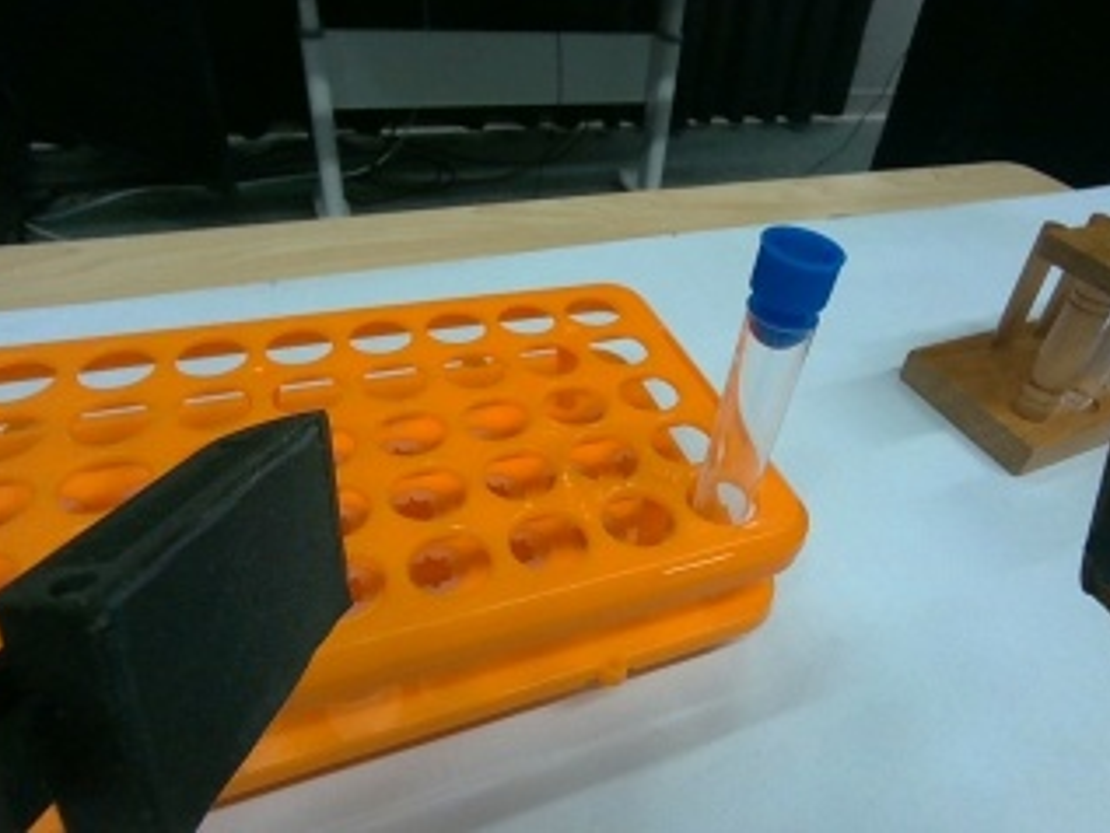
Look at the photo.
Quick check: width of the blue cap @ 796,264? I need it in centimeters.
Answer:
About 1.4 cm.
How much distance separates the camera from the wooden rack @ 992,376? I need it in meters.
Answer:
Its depth is about 0.315 m.
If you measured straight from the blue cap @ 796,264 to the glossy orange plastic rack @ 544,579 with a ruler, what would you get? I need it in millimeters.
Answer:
It's about 84 mm.
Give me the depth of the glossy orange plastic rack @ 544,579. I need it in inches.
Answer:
It's 6.5 in away.
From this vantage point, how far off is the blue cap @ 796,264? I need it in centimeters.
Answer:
It's 14.0 cm away.
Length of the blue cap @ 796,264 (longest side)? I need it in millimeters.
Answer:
I make the blue cap @ 796,264 about 23 mm.
